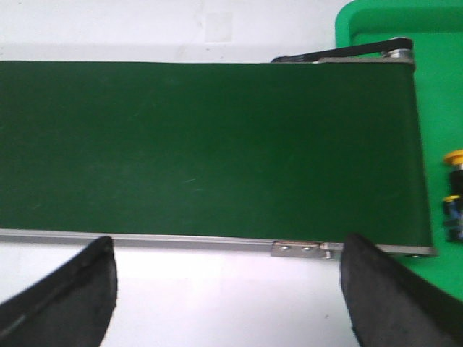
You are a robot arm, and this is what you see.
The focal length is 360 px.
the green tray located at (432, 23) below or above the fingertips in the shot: above
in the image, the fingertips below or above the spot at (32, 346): above
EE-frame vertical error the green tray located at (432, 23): up 7.8 cm
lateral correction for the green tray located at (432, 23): right 21.0 cm
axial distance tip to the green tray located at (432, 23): 31.1 cm
